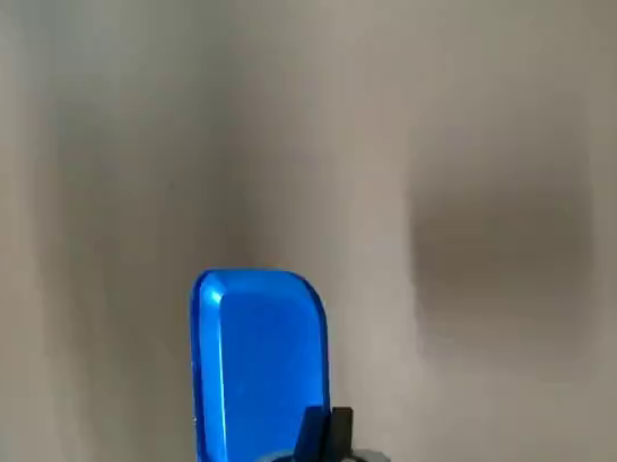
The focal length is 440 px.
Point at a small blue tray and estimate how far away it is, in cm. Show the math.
Pixel: (258, 319)
Edge pixels: (256, 271), (263, 456)
Size in the image = √((263 - 256)² + (456 - 271)²) = 185 px
Actual size ≈ 7.2 cm
Distance from the camera = focal length · actual size / size in the image = 440 · 7.2 / 185 = 17.1 cm
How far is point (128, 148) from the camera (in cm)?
40.2
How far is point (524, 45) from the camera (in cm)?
23.3
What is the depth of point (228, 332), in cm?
16.8
